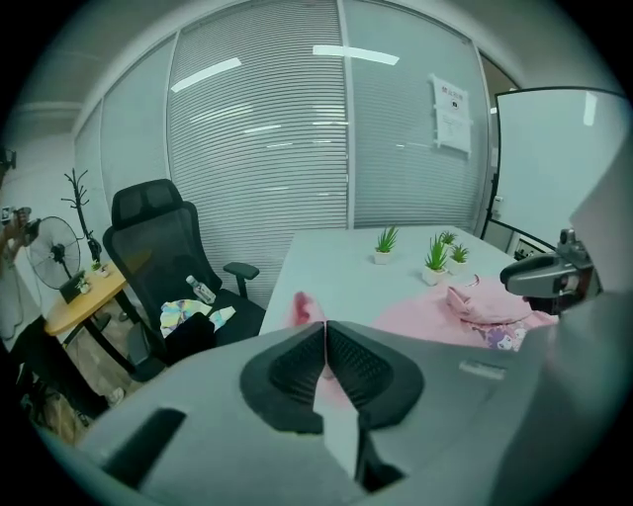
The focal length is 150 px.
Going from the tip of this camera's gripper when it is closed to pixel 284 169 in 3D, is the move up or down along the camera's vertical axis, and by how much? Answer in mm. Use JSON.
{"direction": "up", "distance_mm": 470}

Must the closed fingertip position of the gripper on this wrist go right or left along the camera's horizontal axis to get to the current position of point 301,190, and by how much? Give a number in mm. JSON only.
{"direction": "left", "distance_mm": 114}

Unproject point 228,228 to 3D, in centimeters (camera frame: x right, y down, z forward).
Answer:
(-55.9, -13.4, 81.5)

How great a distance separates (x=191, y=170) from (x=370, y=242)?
41.76 inches

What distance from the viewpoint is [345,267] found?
0.458 m

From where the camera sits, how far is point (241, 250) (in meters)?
0.878

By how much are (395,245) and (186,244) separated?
103.1 centimetres

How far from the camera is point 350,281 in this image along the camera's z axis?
1.296 ft

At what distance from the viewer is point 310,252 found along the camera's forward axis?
1.847 feet

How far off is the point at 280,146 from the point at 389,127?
1.903ft

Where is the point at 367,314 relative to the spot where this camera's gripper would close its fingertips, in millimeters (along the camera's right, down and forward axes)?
(88, 81, 181)

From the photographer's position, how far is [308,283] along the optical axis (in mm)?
399

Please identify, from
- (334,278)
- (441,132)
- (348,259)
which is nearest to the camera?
(334,278)

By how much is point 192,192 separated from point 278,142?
59.7cm

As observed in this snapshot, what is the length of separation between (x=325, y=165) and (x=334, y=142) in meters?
0.125

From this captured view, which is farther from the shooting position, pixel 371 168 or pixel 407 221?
pixel 407 221

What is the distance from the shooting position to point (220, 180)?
691mm

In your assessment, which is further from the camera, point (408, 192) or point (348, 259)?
point (408, 192)

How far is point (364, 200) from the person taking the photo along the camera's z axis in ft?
2.593

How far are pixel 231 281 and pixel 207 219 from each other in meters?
0.456

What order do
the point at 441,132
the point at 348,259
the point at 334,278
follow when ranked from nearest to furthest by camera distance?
the point at 334,278, the point at 348,259, the point at 441,132

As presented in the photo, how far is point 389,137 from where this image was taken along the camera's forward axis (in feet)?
2.110

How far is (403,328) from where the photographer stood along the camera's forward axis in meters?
0.249

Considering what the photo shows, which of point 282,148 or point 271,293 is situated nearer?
point 282,148

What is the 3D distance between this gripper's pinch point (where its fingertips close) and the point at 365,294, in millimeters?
262

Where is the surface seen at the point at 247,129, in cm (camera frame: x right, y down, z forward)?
(-37.4, -61.5, 59.0)

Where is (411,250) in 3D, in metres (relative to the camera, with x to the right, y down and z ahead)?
(0.352, -0.001, 0.530)
